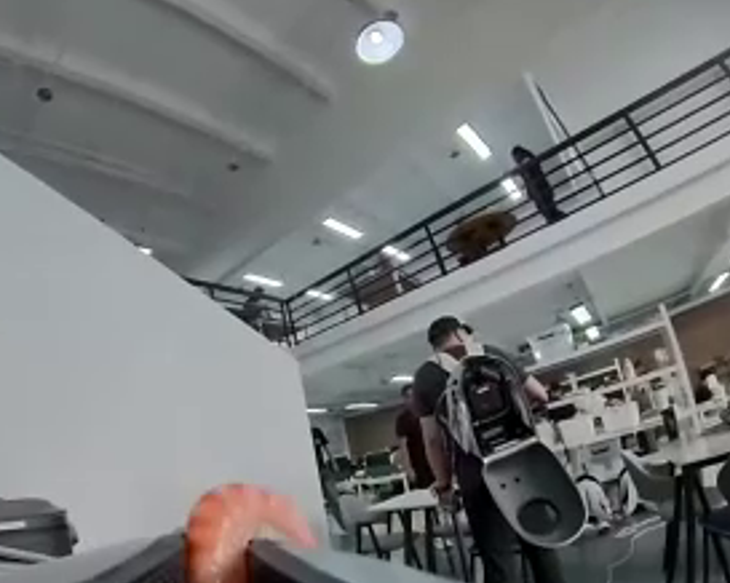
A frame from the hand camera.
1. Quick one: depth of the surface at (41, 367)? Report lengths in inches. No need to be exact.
The camera is 56 inches from the surface at (41, 367).
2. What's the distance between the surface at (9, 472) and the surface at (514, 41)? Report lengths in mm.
Looks like 5830 millimetres.
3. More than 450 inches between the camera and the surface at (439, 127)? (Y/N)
N.
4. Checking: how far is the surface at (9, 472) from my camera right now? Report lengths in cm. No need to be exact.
It's about 111 centimetres away.
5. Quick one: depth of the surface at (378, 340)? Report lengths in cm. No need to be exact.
It's roughly 443 centimetres from the lens.
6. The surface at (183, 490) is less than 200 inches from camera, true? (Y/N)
Y.
